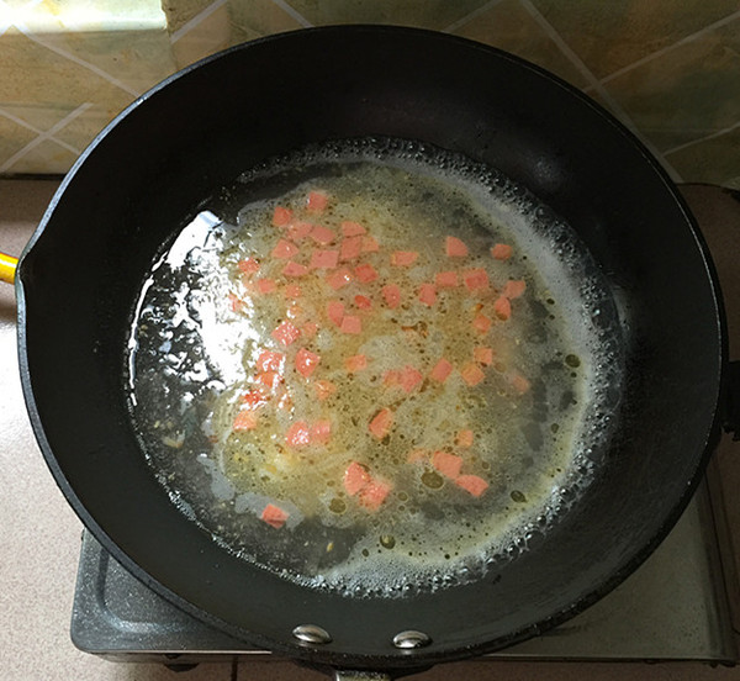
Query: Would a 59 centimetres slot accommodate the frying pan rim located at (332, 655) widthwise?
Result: Yes
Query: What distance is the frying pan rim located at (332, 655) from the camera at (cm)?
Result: 49.6 centimetres
